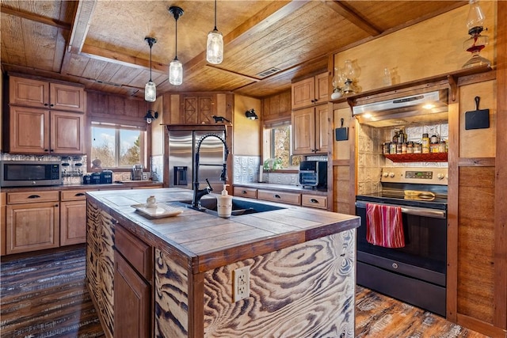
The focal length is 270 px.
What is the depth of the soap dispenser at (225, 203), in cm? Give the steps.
Edge pixels: (224, 184), (224, 217)
Physical size ≈ 19.3 cm
Size in the image = 217 − 184 = 33 px
Distance from the camera = focal length × physical size / size in the image = 270 × 19.3 / 33 = 157.9 cm
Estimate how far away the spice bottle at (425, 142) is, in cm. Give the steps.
Edge pixels: (425, 133), (425, 153)
Physical size ≈ 19.6 cm
Size in the image = 153 − 133 = 20 px
Distance from the camera = focal length × physical size / size in the image = 270 × 19.6 / 20 = 264.6 cm
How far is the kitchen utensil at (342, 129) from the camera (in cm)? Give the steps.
Edge pixels: (341, 117), (341, 141)
Physical size ≈ 25.4 cm
Size in the image = 141 − 117 = 24 px
Distance from the camera = focal length × physical size / size in the image = 270 × 25.4 / 24 = 285.8 cm
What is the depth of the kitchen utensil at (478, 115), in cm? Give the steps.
Edge pixels: (476, 96), (476, 129)
Physical size ≈ 24.8 cm
Size in the image = 129 − 96 = 33 px
Distance from the camera = focal length × physical size / size in the image = 270 × 24.8 / 33 = 202.9 cm
